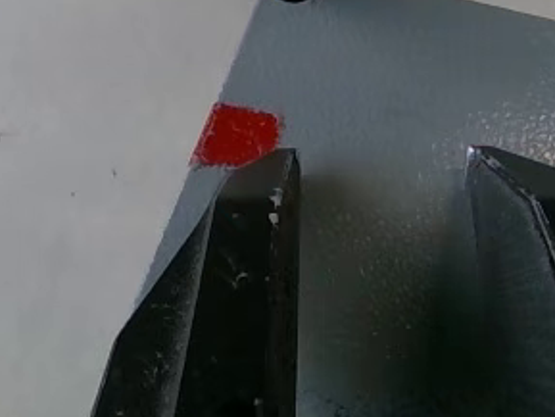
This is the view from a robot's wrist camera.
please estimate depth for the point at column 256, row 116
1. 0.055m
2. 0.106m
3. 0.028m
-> 2
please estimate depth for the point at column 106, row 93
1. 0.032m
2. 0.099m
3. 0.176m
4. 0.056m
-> 3
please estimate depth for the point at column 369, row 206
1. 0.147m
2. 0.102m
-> 2
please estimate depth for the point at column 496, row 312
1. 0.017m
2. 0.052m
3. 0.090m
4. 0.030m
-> 3
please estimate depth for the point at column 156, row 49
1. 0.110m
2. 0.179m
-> 2
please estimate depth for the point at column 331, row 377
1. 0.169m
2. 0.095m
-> 2
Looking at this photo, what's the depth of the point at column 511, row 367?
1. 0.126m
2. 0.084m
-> 2
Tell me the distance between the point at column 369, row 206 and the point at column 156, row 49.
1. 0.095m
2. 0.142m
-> 1
